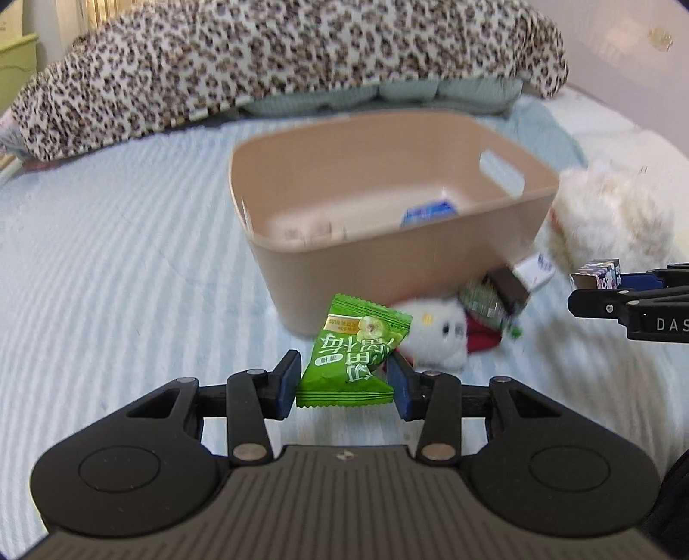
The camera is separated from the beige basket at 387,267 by 8.6 inches.
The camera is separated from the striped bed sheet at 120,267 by 12.1 inches.
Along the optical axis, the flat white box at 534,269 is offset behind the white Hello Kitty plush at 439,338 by 3.2 inches.
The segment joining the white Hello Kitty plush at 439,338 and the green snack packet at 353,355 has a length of 3.9 inches.
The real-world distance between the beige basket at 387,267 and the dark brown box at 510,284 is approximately 5.5 inches.
